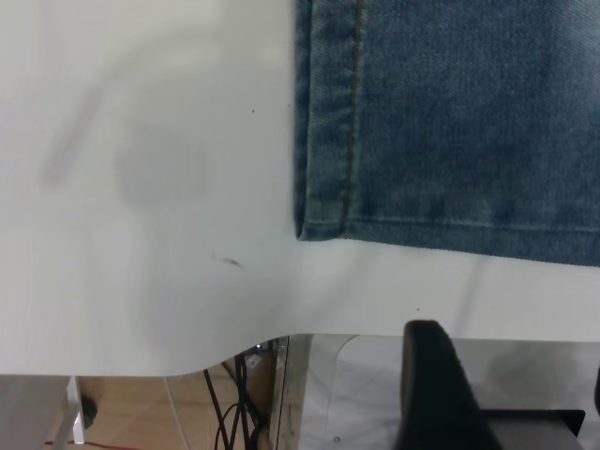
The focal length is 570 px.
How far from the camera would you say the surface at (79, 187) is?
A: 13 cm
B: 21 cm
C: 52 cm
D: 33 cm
B

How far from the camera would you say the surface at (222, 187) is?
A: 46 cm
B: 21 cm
B

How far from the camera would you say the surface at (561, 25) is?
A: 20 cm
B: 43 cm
A

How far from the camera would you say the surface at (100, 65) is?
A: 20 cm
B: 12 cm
A

